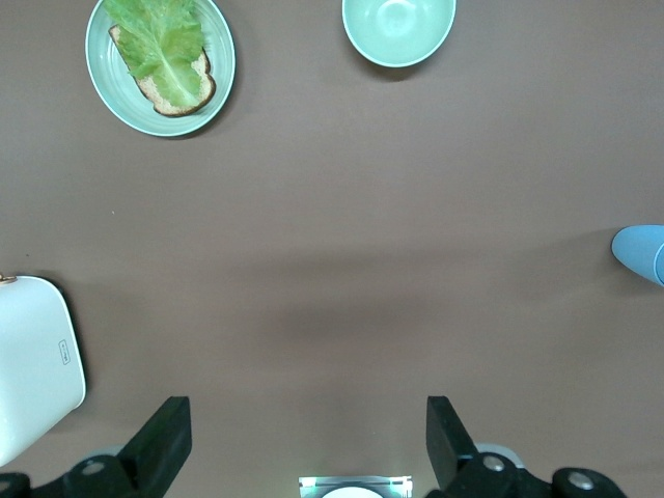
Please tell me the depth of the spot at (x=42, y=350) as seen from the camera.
Around 0.567 m

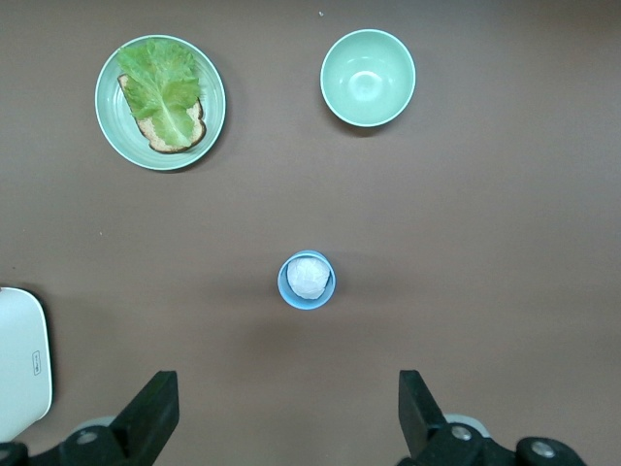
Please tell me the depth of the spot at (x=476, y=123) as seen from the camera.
Around 0.586 m

